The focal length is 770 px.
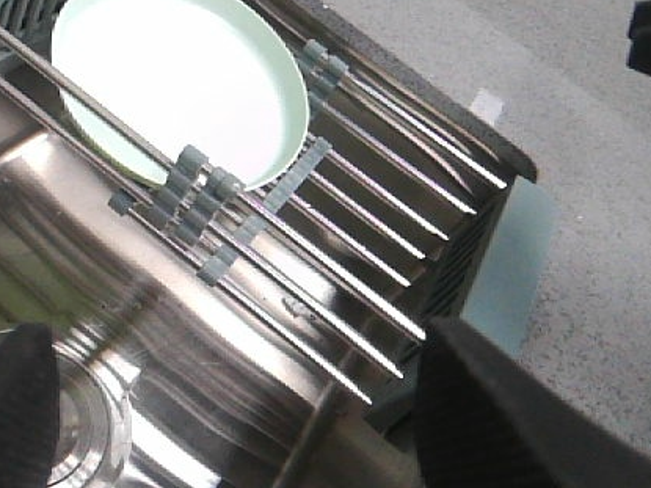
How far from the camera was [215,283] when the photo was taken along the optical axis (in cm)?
46.6

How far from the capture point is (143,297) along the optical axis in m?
0.587

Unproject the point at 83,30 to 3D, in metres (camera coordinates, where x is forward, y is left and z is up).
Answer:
(0.510, 0.165, 0.146)

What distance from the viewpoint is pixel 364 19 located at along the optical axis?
603 millimetres

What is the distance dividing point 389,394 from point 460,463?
355 mm

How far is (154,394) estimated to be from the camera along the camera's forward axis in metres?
0.551

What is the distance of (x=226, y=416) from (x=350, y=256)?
0.480 feet

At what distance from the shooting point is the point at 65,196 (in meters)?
0.594

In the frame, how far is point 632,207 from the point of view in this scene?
61.1 centimetres

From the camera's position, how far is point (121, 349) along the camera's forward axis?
558 millimetres

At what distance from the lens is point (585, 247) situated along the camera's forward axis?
546 mm

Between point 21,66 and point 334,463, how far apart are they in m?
0.338

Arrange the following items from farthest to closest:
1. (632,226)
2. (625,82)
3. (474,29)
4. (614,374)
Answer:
(625,82) → (474,29) → (632,226) → (614,374)

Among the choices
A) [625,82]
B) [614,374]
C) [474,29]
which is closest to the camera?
[614,374]

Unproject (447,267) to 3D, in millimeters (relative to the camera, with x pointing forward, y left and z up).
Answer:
(549, -83, -16)

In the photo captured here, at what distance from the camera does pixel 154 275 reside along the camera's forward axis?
60.2cm

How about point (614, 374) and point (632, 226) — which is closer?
point (614, 374)

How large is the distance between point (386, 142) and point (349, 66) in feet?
0.225

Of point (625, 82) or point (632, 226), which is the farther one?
point (625, 82)

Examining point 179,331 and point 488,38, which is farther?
point 488,38

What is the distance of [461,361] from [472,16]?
64.4cm

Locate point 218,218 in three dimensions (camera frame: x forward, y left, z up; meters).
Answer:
(0.508, 0.070, 0.016)
